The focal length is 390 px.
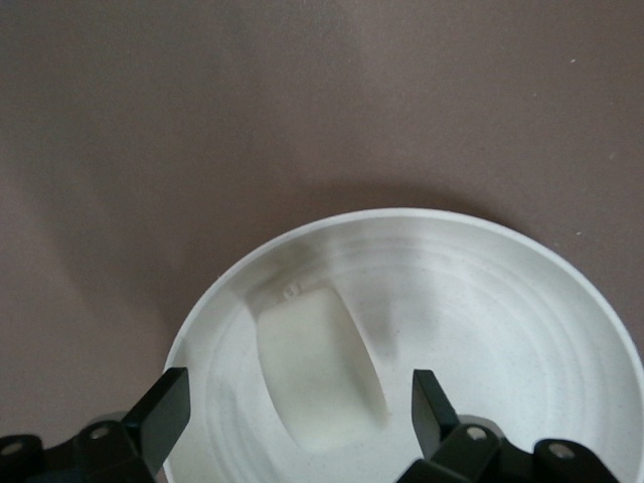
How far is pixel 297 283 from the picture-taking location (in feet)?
0.555

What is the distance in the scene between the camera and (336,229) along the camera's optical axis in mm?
155

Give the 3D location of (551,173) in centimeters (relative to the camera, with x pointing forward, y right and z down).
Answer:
(15.6, 9.1, -2.9)

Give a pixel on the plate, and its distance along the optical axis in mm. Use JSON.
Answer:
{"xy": [493, 302], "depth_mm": 164}

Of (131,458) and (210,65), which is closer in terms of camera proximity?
(131,458)

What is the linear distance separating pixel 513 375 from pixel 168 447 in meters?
0.142

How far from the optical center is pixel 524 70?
0.488ft

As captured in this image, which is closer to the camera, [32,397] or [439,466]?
[439,466]

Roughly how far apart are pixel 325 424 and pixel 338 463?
0.050 meters

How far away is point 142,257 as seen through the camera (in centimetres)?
17.4

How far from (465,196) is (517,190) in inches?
0.83

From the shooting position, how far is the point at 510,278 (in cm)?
15.8

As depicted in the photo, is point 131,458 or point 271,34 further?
point 271,34

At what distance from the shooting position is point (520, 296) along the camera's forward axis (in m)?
0.160

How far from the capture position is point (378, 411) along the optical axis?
0.156 m

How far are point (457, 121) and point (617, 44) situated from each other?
0.207ft

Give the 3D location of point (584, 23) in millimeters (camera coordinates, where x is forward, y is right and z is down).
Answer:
(144, 97, -83)

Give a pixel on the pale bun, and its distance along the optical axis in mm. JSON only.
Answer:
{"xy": [319, 367], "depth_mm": 150}

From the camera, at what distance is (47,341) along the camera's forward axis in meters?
0.185
